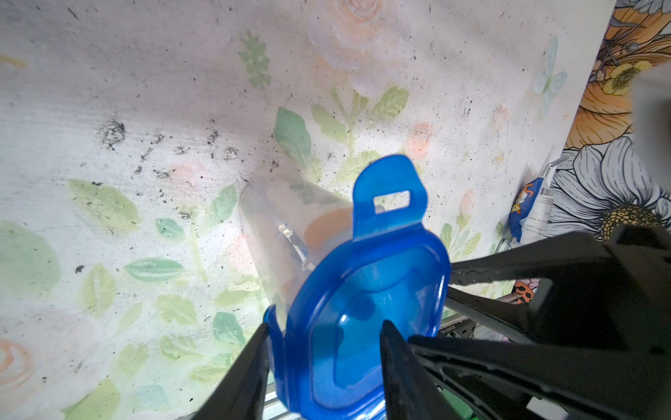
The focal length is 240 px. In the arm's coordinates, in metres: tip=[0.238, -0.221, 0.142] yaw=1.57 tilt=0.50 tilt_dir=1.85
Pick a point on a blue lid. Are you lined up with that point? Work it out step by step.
Blue lid: at (383, 277)
Spot straight below the gripper: (328, 336)
Offset right in the image: about 0.025 m
Offset up in the image: about 0.019 m
Image right, in the arm's axes = (cos(yaw), sin(yaw)) = (cos(1.57), sin(1.57)) = (0.001, 1.000)
Image up, in the arm's axes = (-sin(yaw), cos(yaw)) = (-1.000, 0.001)
Move = offset right * image right + offset up * image up = 0.025 * (0.001, 1.000) + 0.019 * (-1.000, 0.001) = (-0.019, 0.025) m
New position = tip + move = (0.238, -0.221) + (-0.019, 0.025) = (0.219, -0.196) m
Distance to move = sqrt((-0.019)^2 + 0.025^2) = 0.031 m
Lined up (within 0.02 m)? 0.031 >= 0.02, so no
